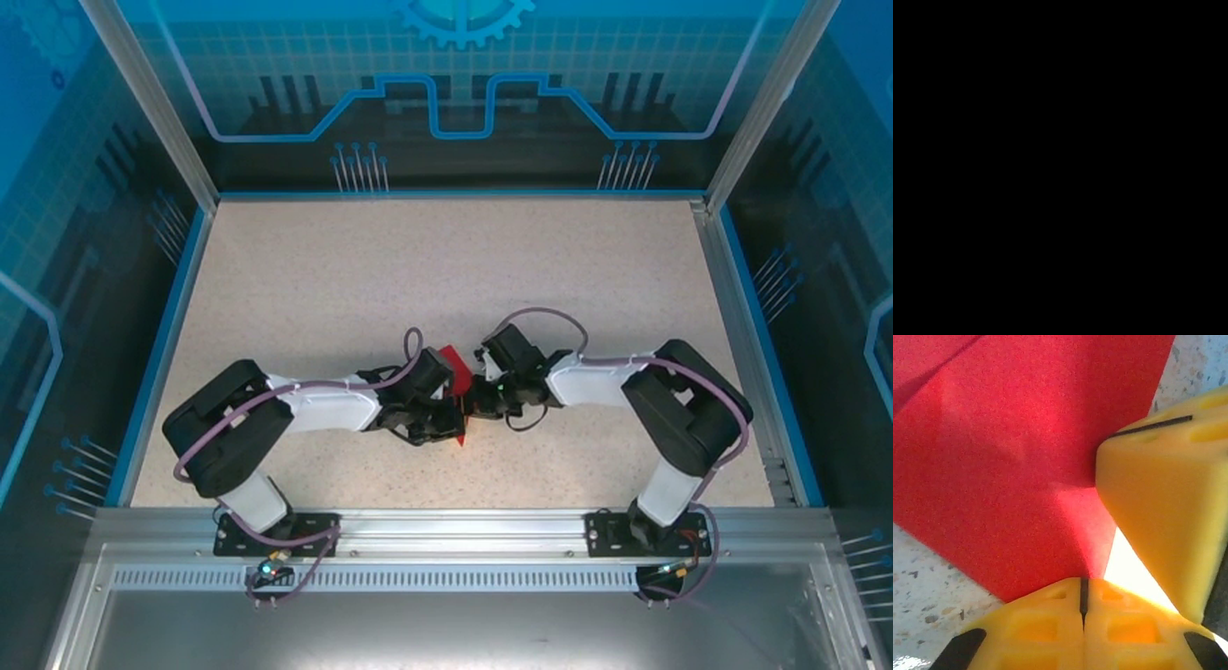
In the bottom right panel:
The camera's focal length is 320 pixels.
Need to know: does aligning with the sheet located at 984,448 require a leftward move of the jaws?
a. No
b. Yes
b. Yes
